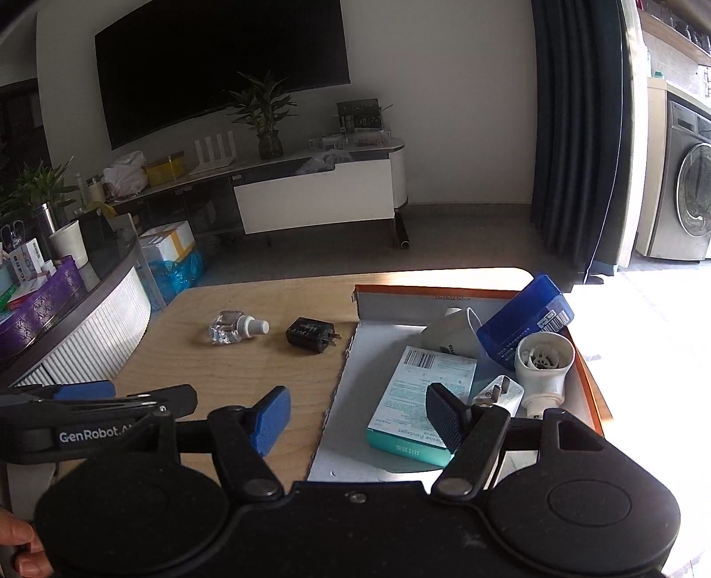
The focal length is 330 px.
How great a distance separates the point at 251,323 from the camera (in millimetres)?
380

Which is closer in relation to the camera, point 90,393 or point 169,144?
point 90,393

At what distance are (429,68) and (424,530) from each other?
5.294 ft

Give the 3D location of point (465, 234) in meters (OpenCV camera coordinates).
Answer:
(0.485, -0.352, 1.428)

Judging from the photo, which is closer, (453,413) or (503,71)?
(453,413)

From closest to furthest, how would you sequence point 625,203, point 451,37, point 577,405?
point 577,405 < point 625,203 < point 451,37

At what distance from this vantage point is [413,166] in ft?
4.84

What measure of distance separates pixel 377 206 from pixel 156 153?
127.8 centimetres

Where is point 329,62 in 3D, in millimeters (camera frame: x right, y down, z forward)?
(-129, -1094, 1145)

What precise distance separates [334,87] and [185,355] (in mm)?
1383

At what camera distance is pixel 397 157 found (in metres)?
1.19

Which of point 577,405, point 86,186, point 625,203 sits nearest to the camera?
point 577,405

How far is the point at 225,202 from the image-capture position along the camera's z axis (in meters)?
1.42

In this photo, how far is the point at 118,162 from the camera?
3.894 feet

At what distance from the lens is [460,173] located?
1.47 m

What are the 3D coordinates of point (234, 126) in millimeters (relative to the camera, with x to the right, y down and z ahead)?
(-600, -894, 1336)

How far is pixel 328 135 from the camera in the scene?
1280 mm

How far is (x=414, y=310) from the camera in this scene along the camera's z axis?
0.37 m

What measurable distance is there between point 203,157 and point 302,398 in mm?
1578

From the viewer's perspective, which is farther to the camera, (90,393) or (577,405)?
(577,405)

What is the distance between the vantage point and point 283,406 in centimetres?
11.8

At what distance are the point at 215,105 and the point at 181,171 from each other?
0.38 meters

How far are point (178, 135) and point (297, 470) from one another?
1758mm
